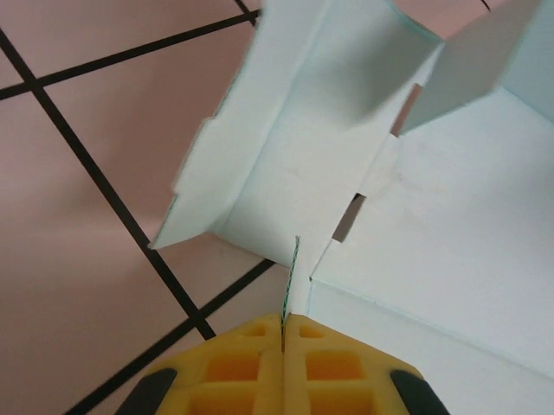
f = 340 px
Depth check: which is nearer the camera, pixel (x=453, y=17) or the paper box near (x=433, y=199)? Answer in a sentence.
Of pixel (x=453, y=17) and the paper box near (x=433, y=199), the lower depth value goes to the paper box near (x=433, y=199).
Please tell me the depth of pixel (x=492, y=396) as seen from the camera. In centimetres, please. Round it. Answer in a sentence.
From the viewpoint of this photo, pixel (x=492, y=396) is 15 cm away.
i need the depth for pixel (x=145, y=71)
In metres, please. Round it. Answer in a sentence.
Pixel (x=145, y=71) sits 0.14 m from the camera.
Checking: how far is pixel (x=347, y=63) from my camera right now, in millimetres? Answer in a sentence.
From where the picture was taken, pixel (x=347, y=63) is about 119 mm away.
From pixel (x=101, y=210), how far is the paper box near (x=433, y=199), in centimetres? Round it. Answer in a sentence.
The distance from pixel (x=101, y=210) to the paper box near (x=433, y=199) is 12 cm.
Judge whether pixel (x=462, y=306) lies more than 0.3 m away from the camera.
No.
